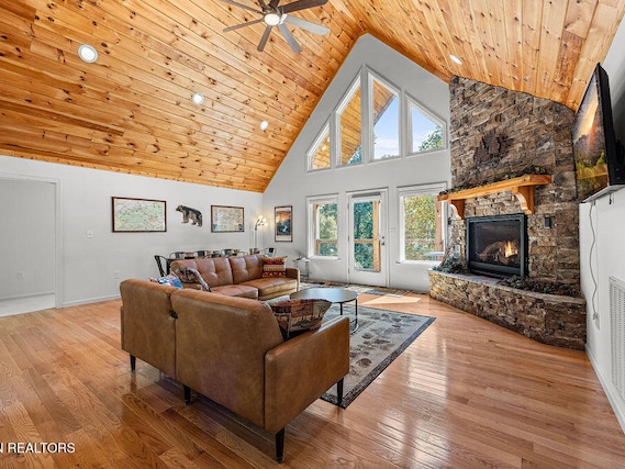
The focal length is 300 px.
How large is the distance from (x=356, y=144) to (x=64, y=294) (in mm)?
6213

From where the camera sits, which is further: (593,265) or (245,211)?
(245,211)

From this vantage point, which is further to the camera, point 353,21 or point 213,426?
point 353,21

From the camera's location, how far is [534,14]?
205cm

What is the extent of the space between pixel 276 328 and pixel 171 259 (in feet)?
16.3

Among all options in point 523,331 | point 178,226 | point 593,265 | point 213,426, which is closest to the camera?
point 213,426

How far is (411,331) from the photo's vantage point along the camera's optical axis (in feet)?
11.6

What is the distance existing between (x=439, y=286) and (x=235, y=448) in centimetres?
403

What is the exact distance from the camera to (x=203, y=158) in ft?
21.1

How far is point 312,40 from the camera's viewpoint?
217 inches

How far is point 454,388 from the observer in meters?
2.28

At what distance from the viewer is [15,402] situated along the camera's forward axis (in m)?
2.27

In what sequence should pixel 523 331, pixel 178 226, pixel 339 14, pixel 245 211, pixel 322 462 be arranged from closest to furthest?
pixel 322 462
pixel 523 331
pixel 339 14
pixel 178 226
pixel 245 211

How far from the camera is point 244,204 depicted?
8051mm

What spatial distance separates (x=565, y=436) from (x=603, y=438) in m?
0.22

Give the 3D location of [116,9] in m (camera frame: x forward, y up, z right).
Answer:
(3.68, 2.71, -2.34)

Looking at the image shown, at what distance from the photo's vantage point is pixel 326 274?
23.4 ft

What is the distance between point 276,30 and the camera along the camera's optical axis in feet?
16.2

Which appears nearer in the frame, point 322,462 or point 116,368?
point 322,462

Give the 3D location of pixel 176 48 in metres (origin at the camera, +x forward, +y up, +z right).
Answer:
(4.39, 2.70, -1.96)

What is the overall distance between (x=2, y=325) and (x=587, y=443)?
20.7 ft

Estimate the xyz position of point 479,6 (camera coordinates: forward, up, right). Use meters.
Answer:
(2.42, 1.92, 1.40)

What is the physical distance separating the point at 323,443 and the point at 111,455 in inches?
47.2
